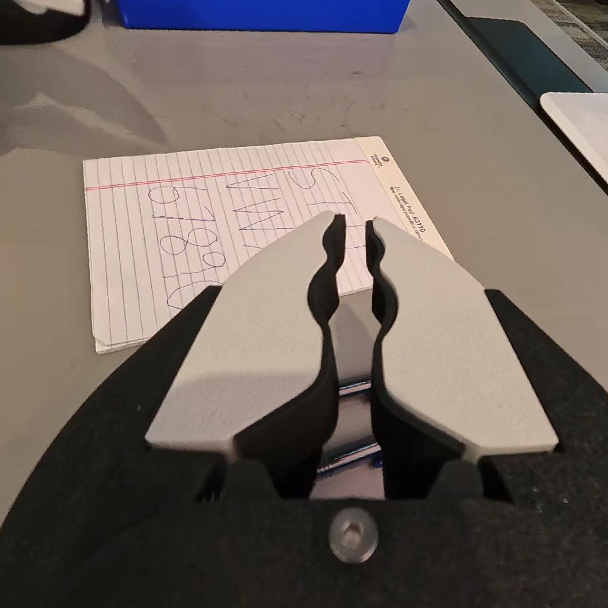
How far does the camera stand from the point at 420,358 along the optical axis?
0.076m

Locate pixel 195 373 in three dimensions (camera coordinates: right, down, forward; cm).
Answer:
(-1.9, 1.2, 7.8)

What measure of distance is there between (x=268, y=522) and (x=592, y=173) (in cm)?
41.0

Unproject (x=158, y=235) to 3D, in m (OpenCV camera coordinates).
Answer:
(-0.080, -0.040, 0.238)

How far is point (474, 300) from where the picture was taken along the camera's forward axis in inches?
3.42

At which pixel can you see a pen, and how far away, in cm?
(354, 389), 20.3 cm

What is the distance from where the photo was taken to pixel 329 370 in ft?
0.248

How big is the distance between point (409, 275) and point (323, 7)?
37.3cm

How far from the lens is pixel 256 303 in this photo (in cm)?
9.1

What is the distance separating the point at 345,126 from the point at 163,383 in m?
0.286

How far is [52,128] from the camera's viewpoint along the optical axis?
26.8 centimetres

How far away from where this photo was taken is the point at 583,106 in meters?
0.374

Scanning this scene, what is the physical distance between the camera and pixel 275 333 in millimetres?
84

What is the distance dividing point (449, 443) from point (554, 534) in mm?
18

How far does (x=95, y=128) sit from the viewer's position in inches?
10.75
